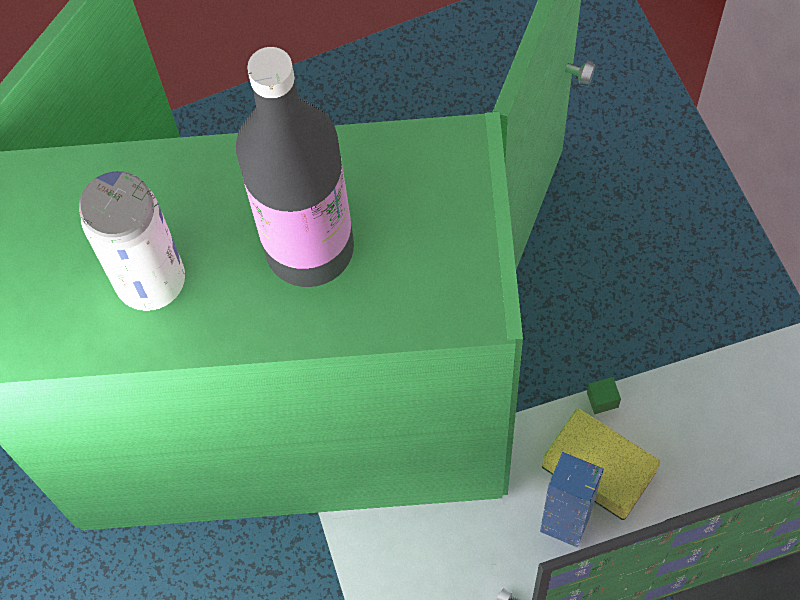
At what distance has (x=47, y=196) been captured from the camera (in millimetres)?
1405

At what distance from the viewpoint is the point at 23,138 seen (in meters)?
1.508

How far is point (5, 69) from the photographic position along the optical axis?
113.01 inches

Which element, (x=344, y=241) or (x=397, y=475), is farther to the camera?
(x=397, y=475)

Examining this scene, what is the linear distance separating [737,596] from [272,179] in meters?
0.821

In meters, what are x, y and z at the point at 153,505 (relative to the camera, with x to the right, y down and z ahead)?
(-0.261, 0.217, 1.728)

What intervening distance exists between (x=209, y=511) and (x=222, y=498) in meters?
0.053

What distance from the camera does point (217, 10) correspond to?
2.899 meters

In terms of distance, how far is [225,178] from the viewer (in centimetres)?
140.5

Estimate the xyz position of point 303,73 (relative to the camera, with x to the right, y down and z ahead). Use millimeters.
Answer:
(-119, -278, 2007)

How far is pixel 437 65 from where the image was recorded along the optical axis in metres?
2.004

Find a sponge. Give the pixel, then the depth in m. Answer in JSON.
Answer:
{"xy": [609, 454], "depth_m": 1.774}

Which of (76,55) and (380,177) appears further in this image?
(76,55)

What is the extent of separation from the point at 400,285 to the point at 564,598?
34.4cm

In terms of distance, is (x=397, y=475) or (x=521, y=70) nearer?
(x=521, y=70)

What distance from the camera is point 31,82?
4.814 ft

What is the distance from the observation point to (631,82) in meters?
1.986

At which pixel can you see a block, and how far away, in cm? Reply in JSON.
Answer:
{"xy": [603, 395], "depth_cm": 180.6}

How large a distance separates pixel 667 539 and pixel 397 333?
0.960ft
